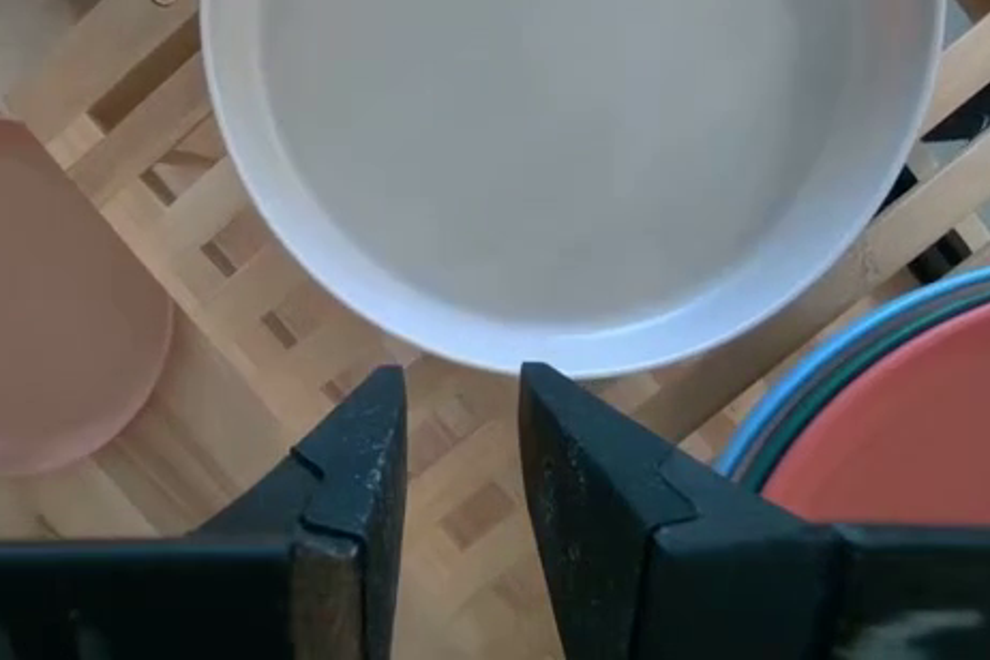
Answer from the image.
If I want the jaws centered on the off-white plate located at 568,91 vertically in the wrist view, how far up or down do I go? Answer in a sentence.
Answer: On the wrist cam picture, the off-white plate located at 568,91 is away from where the fingers aim, vertically, by 3.6 cm up.
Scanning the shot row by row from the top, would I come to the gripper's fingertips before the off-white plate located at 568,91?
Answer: No.
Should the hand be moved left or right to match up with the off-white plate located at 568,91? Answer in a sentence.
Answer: To center on the off-white plate located at 568,91, the arm must translate right.
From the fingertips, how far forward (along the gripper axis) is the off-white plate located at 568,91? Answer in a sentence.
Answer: To be level with the off-white plate located at 568,91, the gripper must still advance 10.7 cm.
